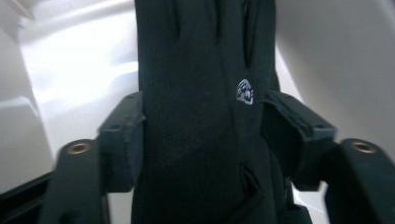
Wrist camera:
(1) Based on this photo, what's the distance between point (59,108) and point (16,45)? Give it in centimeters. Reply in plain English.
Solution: They're about 5.0 centimetres apart.
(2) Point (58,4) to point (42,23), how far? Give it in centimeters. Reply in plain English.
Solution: Estimated: 1.8 centimetres.
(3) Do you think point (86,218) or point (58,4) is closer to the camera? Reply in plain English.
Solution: Point (86,218) is nearer the lens.
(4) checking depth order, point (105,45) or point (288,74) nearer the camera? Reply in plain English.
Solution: Pretty sure it's point (105,45).
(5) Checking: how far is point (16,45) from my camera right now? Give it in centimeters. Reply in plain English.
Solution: 13.8 centimetres from the camera.
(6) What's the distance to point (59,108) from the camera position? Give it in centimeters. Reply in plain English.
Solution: Close to 13.7 centimetres.
